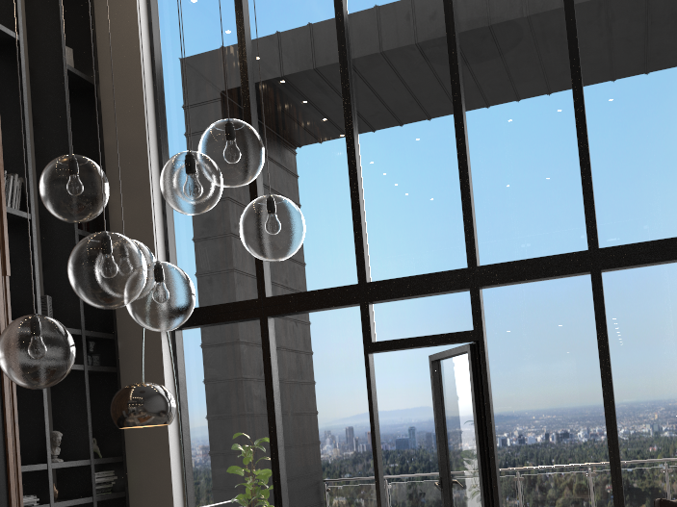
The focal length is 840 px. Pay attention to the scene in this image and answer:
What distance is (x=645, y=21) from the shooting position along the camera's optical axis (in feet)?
20.7

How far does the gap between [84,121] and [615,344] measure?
4728 mm

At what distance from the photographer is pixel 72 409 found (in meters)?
6.51

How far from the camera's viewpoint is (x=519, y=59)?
6.56 metres

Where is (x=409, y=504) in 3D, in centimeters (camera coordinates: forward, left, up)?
(1081, -95, -330)

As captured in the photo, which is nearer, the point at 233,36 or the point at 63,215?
the point at 63,215

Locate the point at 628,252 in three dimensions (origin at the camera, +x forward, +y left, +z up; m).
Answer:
(5.95, -2.01, 0.00)

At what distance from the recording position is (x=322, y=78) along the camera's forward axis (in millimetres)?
7092

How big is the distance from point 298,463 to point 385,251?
1.82m

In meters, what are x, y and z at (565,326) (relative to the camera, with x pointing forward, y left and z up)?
(6.10, -1.64, -0.53)

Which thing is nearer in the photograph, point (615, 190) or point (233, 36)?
point (615, 190)

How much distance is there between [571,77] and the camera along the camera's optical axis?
20.7 ft

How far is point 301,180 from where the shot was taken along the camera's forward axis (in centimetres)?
700

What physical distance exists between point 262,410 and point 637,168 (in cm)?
336

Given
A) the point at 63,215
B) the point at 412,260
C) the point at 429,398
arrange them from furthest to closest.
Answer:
the point at 429,398 → the point at 412,260 → the point at 63,215

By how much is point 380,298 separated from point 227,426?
1688 mm

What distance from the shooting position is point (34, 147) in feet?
23.0

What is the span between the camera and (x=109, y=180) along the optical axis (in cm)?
732

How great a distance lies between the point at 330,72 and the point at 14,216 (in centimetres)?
271

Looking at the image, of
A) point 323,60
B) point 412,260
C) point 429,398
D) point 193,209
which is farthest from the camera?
point 429,398

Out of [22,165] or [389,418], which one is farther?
[389,418]

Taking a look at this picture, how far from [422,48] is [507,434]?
303cm

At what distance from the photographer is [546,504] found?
5.91 m
